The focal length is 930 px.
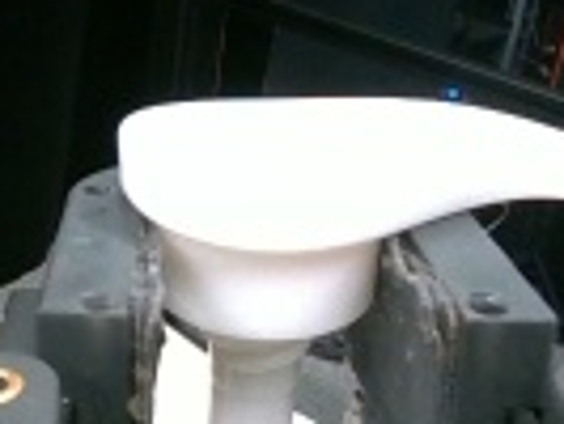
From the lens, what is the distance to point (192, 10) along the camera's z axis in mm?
1602

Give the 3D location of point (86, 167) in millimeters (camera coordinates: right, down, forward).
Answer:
(-380, -87, 1756)

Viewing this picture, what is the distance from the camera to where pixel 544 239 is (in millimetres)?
2158

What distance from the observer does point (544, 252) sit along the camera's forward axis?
2.156 meters

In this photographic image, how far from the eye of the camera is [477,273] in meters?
0.086

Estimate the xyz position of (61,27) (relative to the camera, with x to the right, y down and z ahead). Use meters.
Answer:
(-0.387, -0.323, 1.573)

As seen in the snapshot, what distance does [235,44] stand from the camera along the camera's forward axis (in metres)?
1.715

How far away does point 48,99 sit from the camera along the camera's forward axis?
1616mm

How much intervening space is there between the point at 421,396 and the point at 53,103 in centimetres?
161.3

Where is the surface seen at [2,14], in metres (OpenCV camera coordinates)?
(-0.461, -0.325, 1.466)

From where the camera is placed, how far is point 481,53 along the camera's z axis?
7.017ft

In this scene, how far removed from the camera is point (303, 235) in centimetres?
8.7

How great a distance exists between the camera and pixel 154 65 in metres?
1.666

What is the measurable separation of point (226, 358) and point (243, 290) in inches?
0.51
